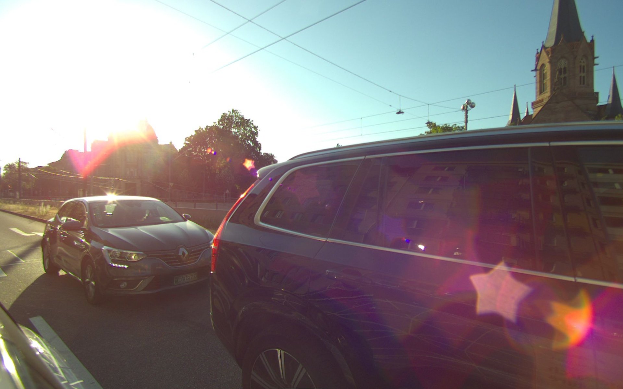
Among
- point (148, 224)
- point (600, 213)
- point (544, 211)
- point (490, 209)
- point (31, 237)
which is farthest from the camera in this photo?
point (31, 237)

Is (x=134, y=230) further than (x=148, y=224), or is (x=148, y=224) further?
(x=148, y=224)

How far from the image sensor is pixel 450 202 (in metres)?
1.40

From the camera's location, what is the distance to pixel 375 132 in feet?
5.40

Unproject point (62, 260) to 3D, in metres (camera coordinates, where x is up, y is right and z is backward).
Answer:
(-1.08, -4.03, -5.34)

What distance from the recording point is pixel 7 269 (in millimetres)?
6360

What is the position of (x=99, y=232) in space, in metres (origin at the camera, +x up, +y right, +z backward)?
(-0.52, -2.82, -4.41)

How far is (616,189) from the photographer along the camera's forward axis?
1027 millimetres

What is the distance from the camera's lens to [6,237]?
38.0 ft

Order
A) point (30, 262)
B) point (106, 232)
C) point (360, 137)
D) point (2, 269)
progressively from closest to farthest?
1. point (360, 137)
2. point (106, 232)
3. point (2, 269)
4. point (30, 262)

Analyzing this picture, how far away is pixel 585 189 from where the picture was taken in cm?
110

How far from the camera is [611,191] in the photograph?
1.01 meters

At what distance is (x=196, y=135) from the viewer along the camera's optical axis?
7241cm

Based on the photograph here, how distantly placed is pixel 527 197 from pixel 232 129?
68.1 metres

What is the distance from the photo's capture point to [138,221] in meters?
6.05

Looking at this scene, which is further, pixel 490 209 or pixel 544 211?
pixel 490 209

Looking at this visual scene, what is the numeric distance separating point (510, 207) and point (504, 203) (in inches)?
2.9

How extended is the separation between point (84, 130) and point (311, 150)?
3420 centimetres

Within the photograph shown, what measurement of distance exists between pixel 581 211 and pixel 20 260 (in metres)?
9.80

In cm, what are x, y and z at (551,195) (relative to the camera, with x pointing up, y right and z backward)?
(-1, 89, -118)

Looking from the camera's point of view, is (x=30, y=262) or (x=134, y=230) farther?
(x=30, y=262)

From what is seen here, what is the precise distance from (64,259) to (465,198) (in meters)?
6.18

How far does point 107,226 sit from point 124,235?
57cm
